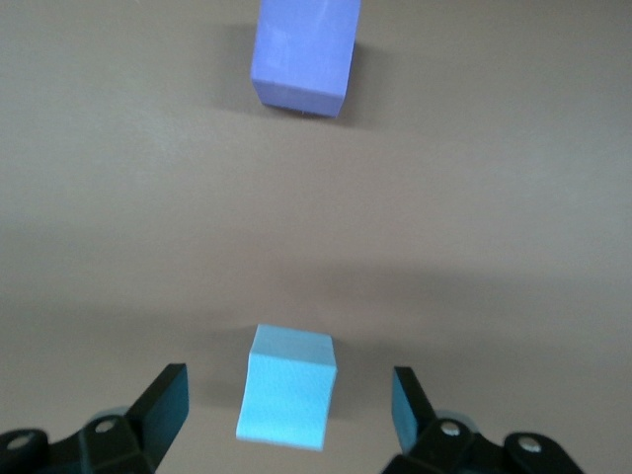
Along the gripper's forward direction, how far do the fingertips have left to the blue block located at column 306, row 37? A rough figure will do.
9 centimetres

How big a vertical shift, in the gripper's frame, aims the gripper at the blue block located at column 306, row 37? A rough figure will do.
up: 17 centimetres

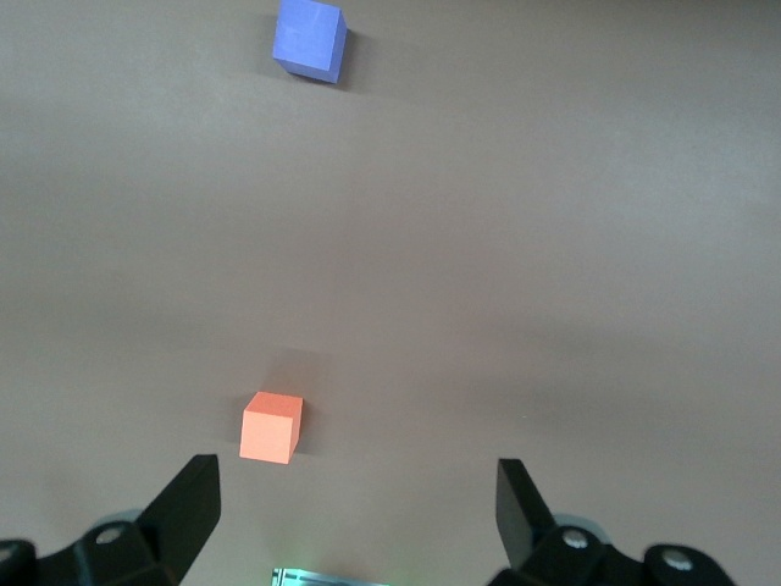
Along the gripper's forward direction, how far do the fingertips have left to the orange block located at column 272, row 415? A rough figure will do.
39 centimetres

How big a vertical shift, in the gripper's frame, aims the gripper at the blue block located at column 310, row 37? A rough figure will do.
up: 28 centimetres

